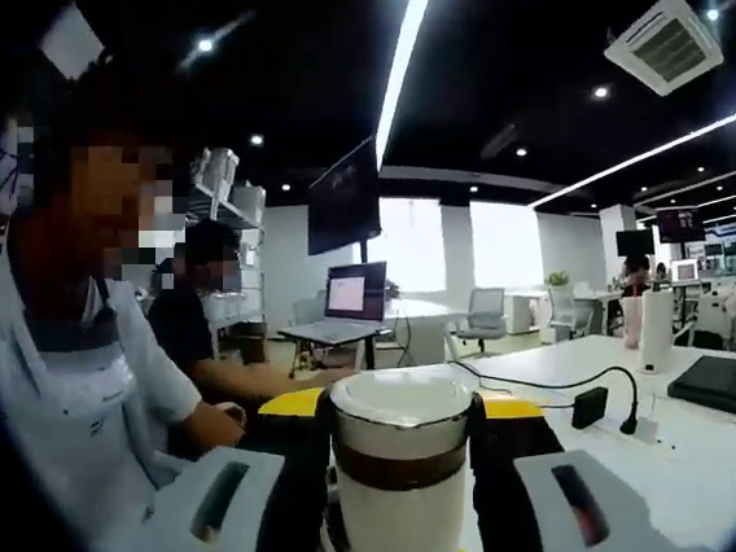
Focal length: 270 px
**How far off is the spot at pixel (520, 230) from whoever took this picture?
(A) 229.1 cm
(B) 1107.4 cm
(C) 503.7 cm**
(C)

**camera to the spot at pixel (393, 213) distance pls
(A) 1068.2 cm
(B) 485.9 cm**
(B)

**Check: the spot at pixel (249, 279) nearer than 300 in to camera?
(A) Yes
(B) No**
(A)

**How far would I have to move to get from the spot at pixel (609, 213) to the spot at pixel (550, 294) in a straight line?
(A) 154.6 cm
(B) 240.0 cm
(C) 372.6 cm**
(C)

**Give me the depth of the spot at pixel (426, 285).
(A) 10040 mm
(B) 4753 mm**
(B)

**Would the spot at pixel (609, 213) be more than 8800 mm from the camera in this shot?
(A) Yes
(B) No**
(B)

